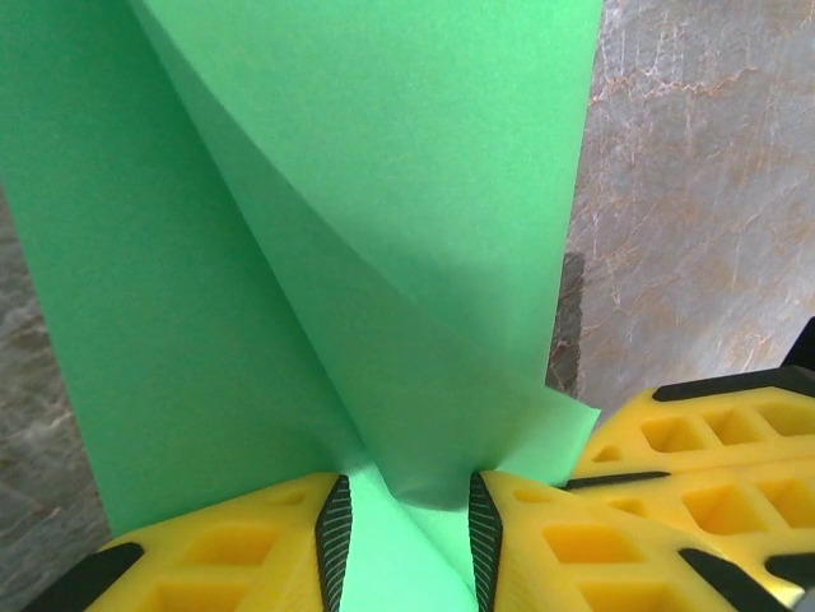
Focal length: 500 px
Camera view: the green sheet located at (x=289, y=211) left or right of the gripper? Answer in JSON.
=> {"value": "left"}
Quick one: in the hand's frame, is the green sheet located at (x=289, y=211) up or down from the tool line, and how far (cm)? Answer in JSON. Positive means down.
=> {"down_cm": -5.4}
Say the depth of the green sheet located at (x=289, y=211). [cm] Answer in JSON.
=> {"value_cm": 6.9}
